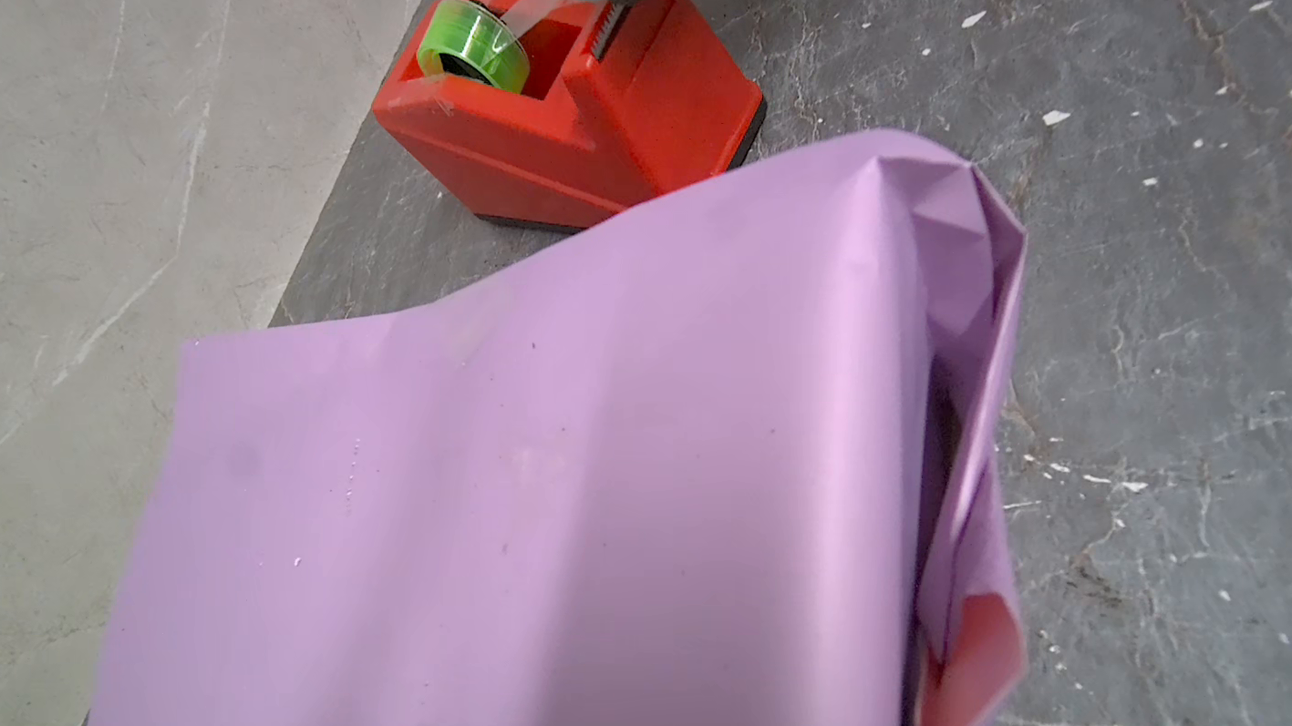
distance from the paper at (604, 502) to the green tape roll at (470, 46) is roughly 8 inches
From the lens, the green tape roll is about 9 inches away.
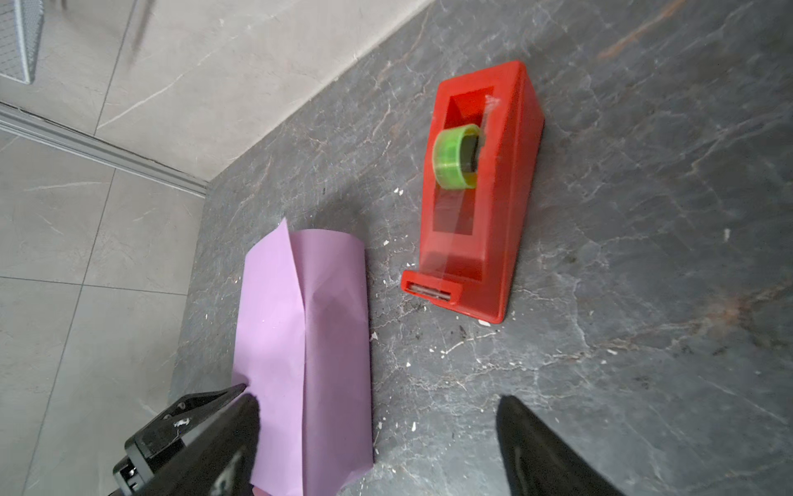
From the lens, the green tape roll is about 7 inches away.
